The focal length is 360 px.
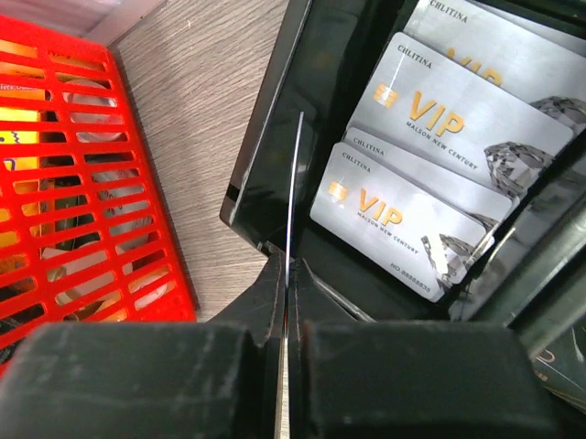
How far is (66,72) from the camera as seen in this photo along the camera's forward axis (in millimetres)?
253

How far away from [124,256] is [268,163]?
0.164 m

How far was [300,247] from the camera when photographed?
0.689ft

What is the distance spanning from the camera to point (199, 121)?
0.883 ft

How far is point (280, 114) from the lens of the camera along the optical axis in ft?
0.486

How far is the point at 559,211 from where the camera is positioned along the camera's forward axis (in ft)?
0.383

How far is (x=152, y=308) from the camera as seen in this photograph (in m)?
0.282

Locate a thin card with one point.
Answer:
(289, 218)

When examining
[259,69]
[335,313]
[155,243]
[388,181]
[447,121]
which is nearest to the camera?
[335,313]

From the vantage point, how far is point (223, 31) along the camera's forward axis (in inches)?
9.31

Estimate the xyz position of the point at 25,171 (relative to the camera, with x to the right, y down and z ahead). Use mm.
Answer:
(-165, -29, 218)

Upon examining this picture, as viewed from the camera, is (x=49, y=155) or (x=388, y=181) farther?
(x=49, y=155)

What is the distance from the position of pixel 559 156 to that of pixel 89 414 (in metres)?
0.174

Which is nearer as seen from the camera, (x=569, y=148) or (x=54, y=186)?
(x=569, y=148)

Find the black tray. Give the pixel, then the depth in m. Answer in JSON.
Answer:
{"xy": [261, 173], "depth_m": 0.162}

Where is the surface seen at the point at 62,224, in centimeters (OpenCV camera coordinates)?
(-15.6, 0.4, 23.8)

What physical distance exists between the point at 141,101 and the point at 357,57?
0.203m

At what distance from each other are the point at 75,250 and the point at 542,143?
27.0cm

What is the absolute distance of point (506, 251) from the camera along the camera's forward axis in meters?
0.149
